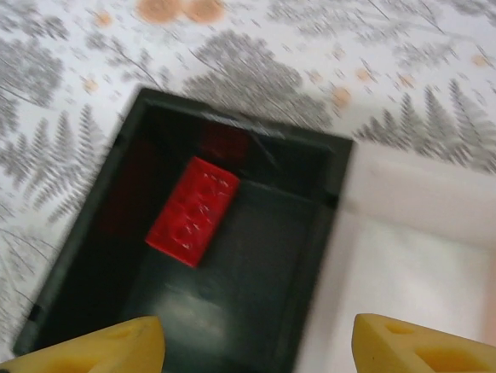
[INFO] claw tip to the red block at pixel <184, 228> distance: 12.9 cm
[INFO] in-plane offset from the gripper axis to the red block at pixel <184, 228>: 4.5 cm left and 3.2 cm down
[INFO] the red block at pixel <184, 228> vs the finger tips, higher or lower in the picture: higher
